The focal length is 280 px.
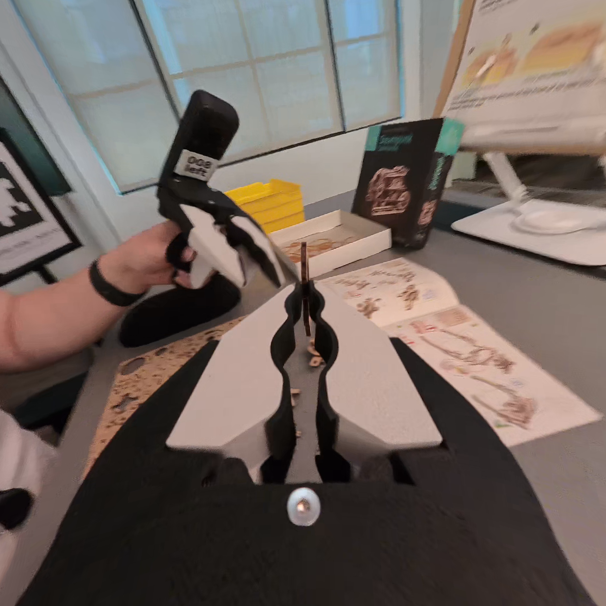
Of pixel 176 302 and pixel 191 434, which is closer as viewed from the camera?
pixel 191 434

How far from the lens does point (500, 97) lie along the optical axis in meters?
0.358

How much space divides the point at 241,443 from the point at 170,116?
3.111 metres

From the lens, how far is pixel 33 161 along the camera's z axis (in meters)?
1.135

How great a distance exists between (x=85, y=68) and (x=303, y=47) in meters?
1.775

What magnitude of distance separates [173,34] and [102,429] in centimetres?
309.7

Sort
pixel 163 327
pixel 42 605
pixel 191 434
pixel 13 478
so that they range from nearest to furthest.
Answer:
1. pixel 42 605
2. pixel 191 434
3. pixel 13 478
4. pixel 163 327

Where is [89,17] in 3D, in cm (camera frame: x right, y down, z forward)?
(-152.1, -202.9, 210.6)

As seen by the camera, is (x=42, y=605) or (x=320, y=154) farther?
(x=320, y=154)

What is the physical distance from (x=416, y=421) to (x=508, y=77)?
0.470 metres

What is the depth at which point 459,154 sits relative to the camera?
3125 mm

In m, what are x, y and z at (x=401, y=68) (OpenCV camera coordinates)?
(1.000, -2.369, 2.914)

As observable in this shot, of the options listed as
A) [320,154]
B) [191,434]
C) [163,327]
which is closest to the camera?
[191,434]

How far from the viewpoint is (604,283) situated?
293 millimetres

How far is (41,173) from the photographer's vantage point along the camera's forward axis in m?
1.156

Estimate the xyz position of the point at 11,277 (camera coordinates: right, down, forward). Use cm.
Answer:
(-71.5, -5.9, 71.3)

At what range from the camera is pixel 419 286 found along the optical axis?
13.23 inches

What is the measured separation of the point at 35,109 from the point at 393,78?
3139 millimetres

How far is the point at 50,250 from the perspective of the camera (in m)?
0.798

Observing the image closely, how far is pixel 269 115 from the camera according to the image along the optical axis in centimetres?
273.4

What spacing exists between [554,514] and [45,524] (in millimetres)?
345

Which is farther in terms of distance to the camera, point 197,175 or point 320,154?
point 320,154

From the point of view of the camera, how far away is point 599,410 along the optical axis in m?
0.189
